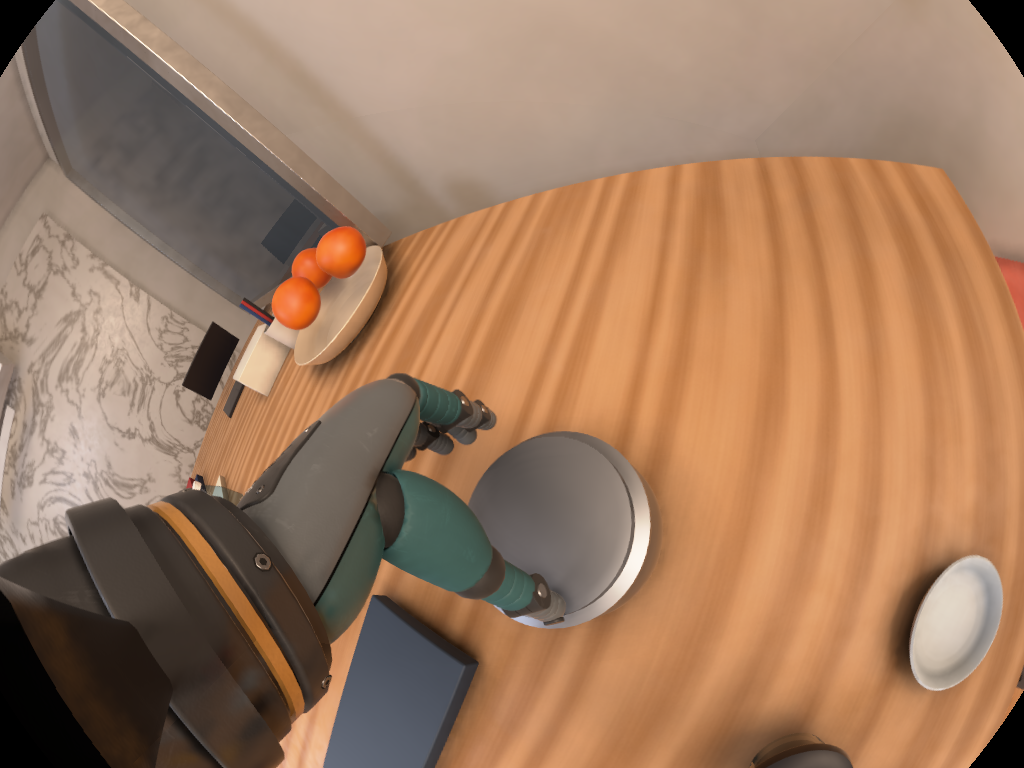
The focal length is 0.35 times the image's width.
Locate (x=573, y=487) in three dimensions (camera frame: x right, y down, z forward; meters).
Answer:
(0.031, 0.053, 0.177)

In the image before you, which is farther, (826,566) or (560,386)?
(560,386)

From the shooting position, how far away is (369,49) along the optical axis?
360 millimetres

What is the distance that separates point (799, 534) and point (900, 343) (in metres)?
0.159

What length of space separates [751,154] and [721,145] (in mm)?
47

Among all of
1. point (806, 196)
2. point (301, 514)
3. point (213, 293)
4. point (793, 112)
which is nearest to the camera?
point (301, 514)

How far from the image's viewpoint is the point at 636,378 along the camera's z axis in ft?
0.867

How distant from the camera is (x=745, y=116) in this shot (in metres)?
0.312

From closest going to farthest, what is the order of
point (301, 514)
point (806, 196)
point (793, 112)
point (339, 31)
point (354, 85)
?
point (301, 514), point (806, 196), point (793, 112), point (339, 31), point (354, 85)

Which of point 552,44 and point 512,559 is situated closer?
point 512,559

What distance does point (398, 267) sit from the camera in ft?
1.998

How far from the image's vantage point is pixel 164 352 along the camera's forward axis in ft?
5.049

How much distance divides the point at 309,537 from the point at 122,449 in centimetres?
275.5

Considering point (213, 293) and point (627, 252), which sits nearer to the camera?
point (627, 252)

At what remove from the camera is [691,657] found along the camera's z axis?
153 millimetres

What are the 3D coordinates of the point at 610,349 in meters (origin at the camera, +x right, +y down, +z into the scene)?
(0.081, -0.029, 0.289)

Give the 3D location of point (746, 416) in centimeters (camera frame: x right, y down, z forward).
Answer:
(15.6, 2.2, 20.4)

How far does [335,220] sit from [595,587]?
0.699 meters

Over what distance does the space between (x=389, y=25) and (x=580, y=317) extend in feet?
1.724

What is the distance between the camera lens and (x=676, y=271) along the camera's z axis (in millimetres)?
285

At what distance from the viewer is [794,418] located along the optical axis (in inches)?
7.23

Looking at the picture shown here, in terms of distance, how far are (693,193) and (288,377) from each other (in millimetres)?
825

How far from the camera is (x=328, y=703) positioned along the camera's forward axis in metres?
0.261
